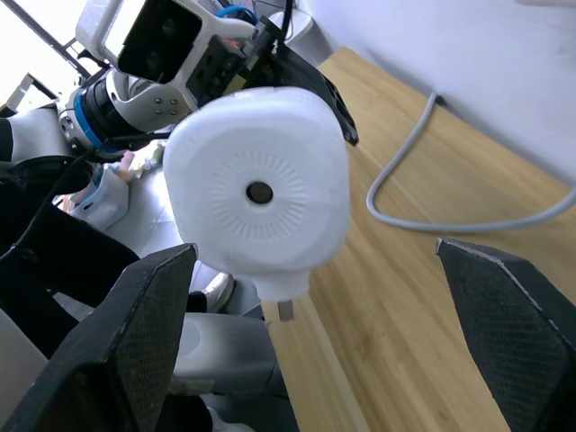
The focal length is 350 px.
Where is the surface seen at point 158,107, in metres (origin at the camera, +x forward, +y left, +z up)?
(0.288, 0.107, 0.091)

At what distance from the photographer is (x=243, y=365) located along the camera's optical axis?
429mm

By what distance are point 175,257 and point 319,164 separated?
51 mm

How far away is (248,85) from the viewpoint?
0.629ft

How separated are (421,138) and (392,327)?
219 millimetres

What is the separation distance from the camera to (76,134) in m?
0.302

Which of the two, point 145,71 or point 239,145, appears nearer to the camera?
point 239,145

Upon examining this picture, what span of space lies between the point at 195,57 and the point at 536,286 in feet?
0.616

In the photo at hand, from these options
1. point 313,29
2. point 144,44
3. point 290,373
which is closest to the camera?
point 144,44

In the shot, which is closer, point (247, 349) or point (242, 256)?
point (242, 256)

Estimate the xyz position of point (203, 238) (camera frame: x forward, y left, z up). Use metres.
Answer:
(0.123, 0.029, -0.007)

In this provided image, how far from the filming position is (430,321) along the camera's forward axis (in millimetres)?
282

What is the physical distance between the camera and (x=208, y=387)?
0.400 m

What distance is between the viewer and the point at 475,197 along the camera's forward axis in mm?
323

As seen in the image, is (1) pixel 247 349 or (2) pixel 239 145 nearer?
(2) pixel 239 145

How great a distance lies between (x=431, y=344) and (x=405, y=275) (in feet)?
0.204

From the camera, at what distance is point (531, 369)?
6.5 centimetres

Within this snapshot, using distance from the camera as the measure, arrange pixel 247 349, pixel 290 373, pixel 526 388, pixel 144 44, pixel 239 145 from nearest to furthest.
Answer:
pixel 526 388 < pixel 239 145 < pixel 144 44 < pixel 290 373 < pixel 247 349

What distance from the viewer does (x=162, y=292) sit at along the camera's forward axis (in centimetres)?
7.8

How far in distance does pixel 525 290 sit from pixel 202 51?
18.7 cm

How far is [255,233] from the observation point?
12.2 cm

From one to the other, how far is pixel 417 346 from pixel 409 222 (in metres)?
0.116

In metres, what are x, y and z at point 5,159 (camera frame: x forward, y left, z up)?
(0.298, 0.243, 0.051)
